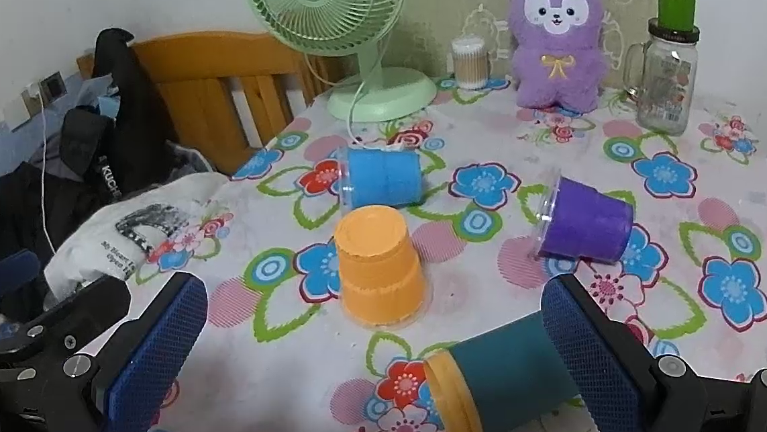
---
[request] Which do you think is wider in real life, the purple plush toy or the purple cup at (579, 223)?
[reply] The purple plush toy.
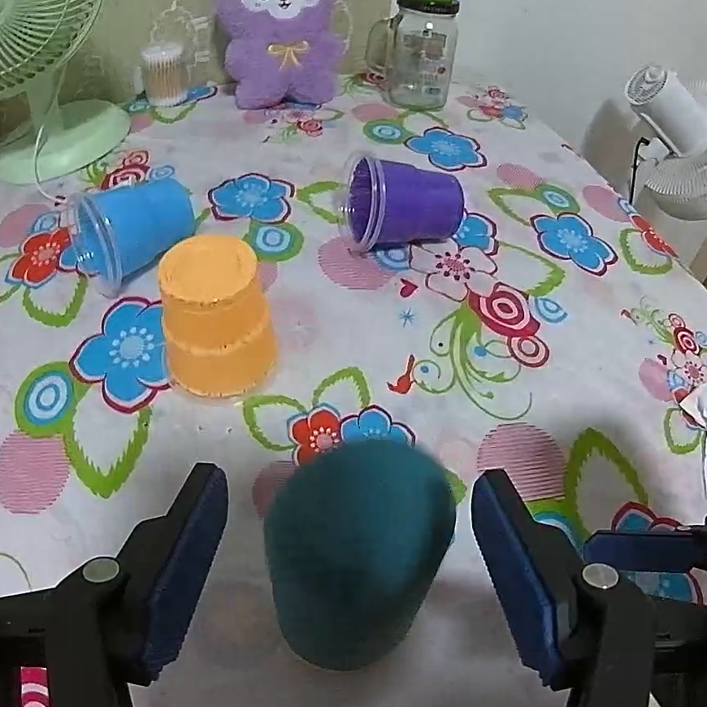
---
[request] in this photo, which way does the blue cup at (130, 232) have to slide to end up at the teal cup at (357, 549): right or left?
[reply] Right.
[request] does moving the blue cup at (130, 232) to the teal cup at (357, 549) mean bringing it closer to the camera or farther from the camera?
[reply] Closer.
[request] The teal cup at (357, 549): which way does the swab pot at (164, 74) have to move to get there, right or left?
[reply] Right.
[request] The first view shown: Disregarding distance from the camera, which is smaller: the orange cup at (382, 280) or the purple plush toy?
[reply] The orange cup.
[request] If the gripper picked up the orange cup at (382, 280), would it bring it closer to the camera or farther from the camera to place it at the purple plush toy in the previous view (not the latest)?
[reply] Farther.
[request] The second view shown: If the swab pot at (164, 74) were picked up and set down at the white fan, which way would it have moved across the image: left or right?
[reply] Right.
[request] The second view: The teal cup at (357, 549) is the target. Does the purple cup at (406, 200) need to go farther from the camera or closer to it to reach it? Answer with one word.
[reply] Closer.
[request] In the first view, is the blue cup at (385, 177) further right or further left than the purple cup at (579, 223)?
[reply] Left.
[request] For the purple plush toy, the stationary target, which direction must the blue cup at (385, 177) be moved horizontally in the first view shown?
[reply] Right.
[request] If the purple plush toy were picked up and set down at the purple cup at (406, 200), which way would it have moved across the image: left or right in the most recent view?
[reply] Right.
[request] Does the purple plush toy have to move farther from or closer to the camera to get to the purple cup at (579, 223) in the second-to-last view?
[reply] Closer.
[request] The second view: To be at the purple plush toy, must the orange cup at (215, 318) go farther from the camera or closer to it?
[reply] Farther.
